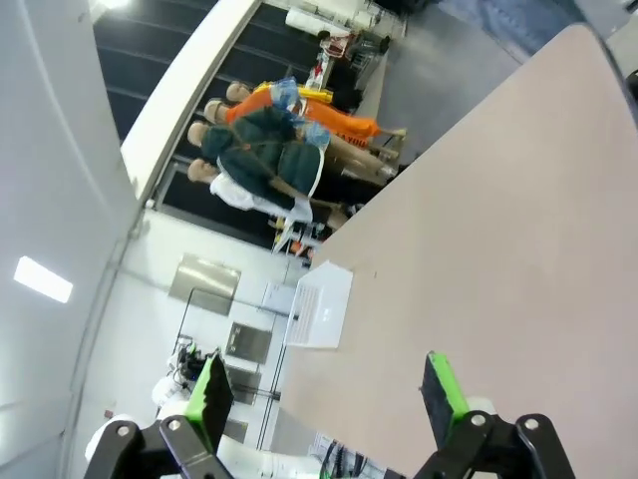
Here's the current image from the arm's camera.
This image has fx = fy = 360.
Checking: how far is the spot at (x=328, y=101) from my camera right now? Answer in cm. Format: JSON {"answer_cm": 295.8}
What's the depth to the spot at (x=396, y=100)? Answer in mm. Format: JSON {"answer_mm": 3654}
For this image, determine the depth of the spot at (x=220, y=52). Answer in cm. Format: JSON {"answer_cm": 463.8}
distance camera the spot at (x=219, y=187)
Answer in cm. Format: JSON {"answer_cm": 241.7}
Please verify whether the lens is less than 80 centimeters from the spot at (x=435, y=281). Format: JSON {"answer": true}
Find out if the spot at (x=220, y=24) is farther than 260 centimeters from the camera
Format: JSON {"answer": true}
